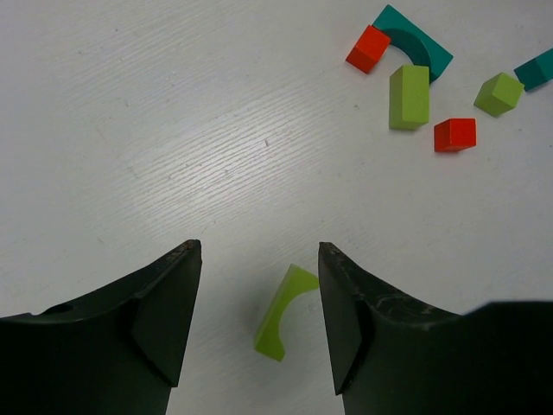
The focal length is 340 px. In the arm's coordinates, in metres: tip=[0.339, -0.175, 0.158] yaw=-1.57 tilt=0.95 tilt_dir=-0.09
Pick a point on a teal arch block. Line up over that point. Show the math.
Teal arch block: pixel (419, 47)
Going straight down, the gripper lands at: (244, 240)
Gap right in the picture ≈ 0.153 m
Gap up in the picture ≈ 0.172 m
Picture right, in the arm's axes = (cos(yaw), sin(yaw)) = (cos(-1.57), sin(-1.57)) = (0.001, -1.000)
Picture up, in the arm's axes = (-sin(yaw), cos(yaw)) = (1.000, 0.001)
Move = gap right * picture right + gap up * picture up = 0.153 * (0.001, -1.000) + 0.172 * (1.000, 0.001) = (0.172, -0.153) m
Target = tip + move = (0.339, -0.175) + (0.172, -0.153) = (0.511, -0.328) m
Length of the move = sqrt(0.172^2 + (-0.153)^2) = 0.230 m
Lined up already (within 0.02 m)? 0.230 >= 0.02, so no
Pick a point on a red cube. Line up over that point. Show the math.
Red cube: pixel (455, 133)
Going straight down, the gripper lands at: (244, 240)
Gap right in the picture ≈ 0.182 m
Gap up in the picture ≈ 0.093 m
Picture right, in the arm's axes = (cos(yaw), sin(yaw)) = (cos(-1.57), sin(-1.57)) = (0.001, -1.000)
Picture up, in the arm's axes = (-sin(yaw), cos(yaw)) = (1.000, 0.001)
Move = gap right * picture right + gap up * picture up = 0.182 * (0.001, -1.000) + 0.093 * (1.000, 0.001) = (0.093, -0.182) m
Target = tip + move = (0.339, -0.175) + (0.093, -0.182) = (0.432, -0.357) m
Length of the move = sqrt(0.093^2 + (-0.182)^2) = 0.204 m
Lined up already (within 0.02 m)? 0.204 >= 0.02, so no
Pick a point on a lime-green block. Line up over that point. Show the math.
Lime-green block: pixel (499, 92)
Going straight down, the gripper lands at: (244, 240)
Gap right in the picture ≈ 0.225 m
Gap up in the picture ≈ 0.131 m
Picture right, in the arm's axes = (cos(yaw), sin(yaw)) = (cos(-1.57), sin(-1.57)) = (0.001, -1.000)
Picture up, in the arm's axes = (-sin(yaw), cos(yaw)) = (1.000, 0.001)
Move = gap right * picture right + gap up * picture up = 0.225 * (0.001, -1.000) + 0.131 * (1.000, 0.001) = (0.131, -0.225) m
Target = tip + move = (0.339, -0.175) + (0.131, -0.225) = (0.470, -0.400) m
Length of the move = sqrt(0.131^2 + (-0.225)^2) = 0.260 m
Lined up already (within 0.02 m)? 0.260 >= 0.02, so no
